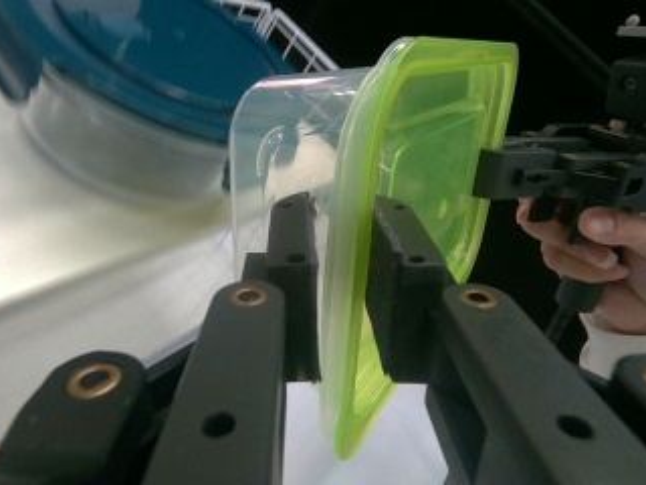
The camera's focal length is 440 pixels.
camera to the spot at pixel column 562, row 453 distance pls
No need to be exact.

That's 2 in.

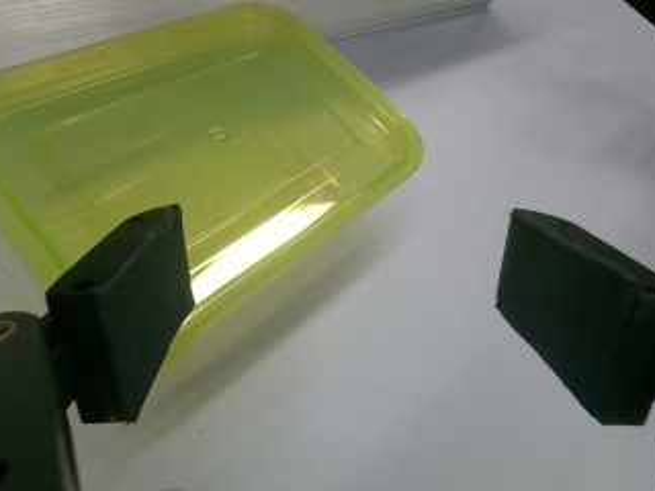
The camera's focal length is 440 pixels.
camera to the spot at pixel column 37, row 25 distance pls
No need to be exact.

That's 8 in.

